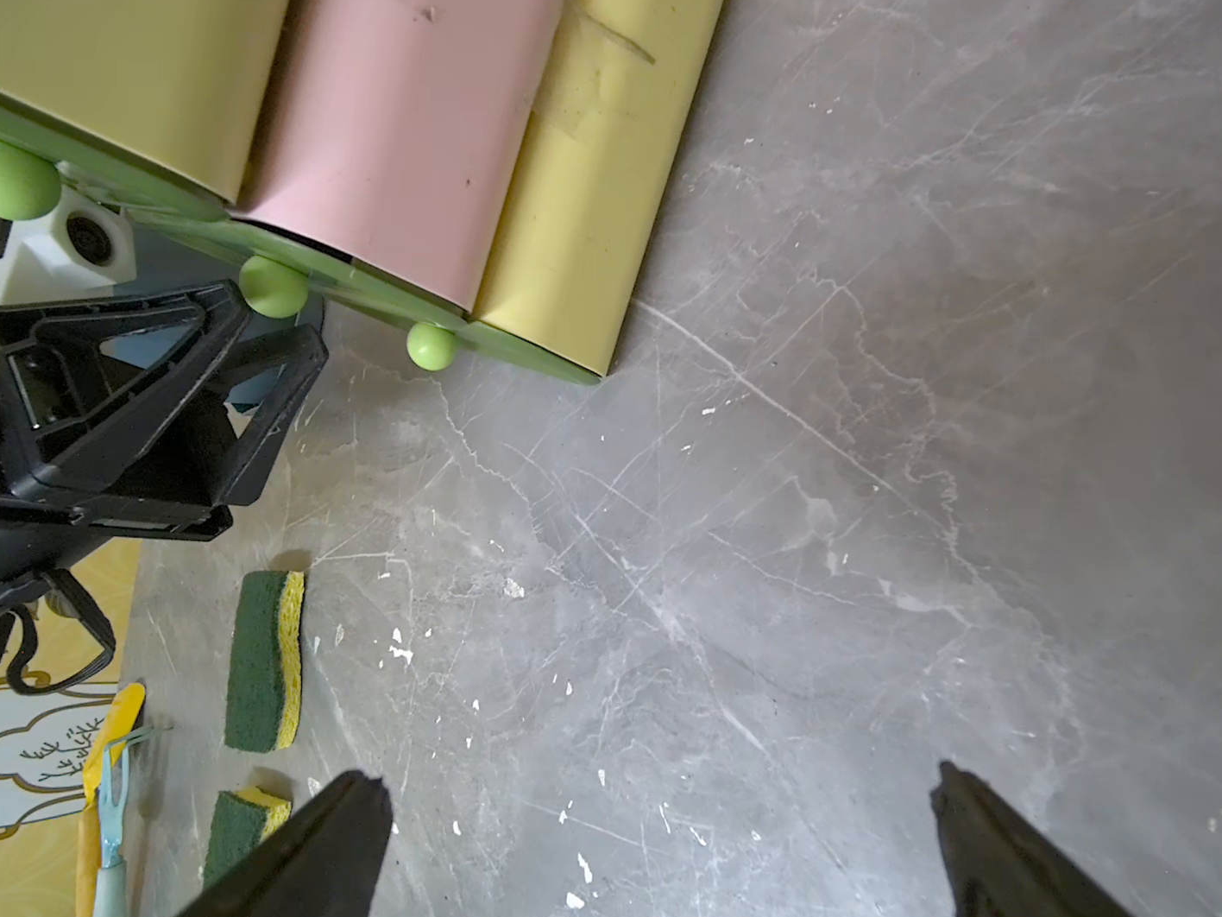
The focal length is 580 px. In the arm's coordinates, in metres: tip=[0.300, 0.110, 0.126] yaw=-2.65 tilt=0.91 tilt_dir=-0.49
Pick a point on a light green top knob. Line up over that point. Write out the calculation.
Light green top knob: pixel (7, 180)
Going straight down, the gripper lands at: (862, 722)
Gap right in the image ~ -0.151 m
Gap up in the image ~ 0.129 m
Image right, in the arm's axes = (cos(yaw), sin(yaw)) = (cos(-2.65), sin(-2.65)) = (-0.882, -0.472)
Image up, in the arm's axes = (-sin(yaw), cos(yaw)) = (0.472, -0.882)
Move = gap right * image right + gap up * image up = -0.151 * (-0.882, -0.472) + 0.129 * (0.472, -0.882) = (0.194, -0.043) m
New position = tip + move = (0.300, 0.110) + (0.194, -0.043) = (0.494, 0.067) m
Length of the move = sqrt(0.194**2 + (-0.043)**2) = 0.199 m
Already lined up (within 0.02 m)? 0.199 >= 0.02, so no
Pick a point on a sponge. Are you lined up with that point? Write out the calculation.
Sponge: pixel (266, 670)
Going straight down, the gripper lands at: (862, 722)
Gap right in the image ~ -0.385 m
Gap up in the image ~ -0.001 m
Image right, in the arm's axes = (cos(yaw), sin(yaw)) = (cos(-2.65), sin(-2.65)) = (-0.882, -0.472)
Image up, in the arm's axes = (-sin(yaw), cos(yaw)) = (0.472, -0.882)
Move = gap right * image right + gap up * image up = -0.385 * (-0.882, -0.472) + (-0.001) * (0.472, -0.882) = (0.339, 0.183) m
New position = tip + move = (0.300, 0.110) + (0.339, 0.183) = (0.639, 0.293) m
Length of the move = sqrt(0.339**2 + 0.183**2) = 0.385 m
Lined up (within 0.02 m)? 0.385 >= 0.02, so no
